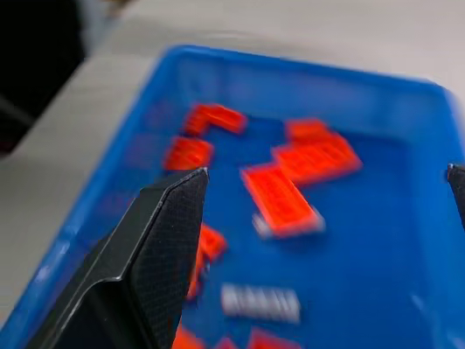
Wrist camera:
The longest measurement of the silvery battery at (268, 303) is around 0.047 m.
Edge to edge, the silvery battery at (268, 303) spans 0.017 m.
